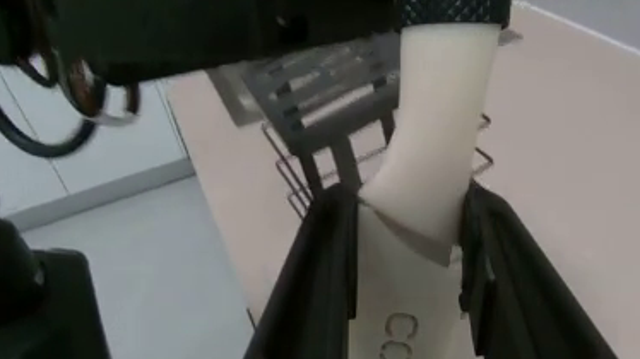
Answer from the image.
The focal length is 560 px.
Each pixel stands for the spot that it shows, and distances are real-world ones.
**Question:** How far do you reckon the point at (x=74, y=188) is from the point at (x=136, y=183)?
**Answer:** 0.17 meters

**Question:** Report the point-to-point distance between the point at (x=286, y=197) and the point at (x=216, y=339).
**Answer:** 0.90 meters

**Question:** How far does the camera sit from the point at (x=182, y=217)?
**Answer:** 1.69 meters

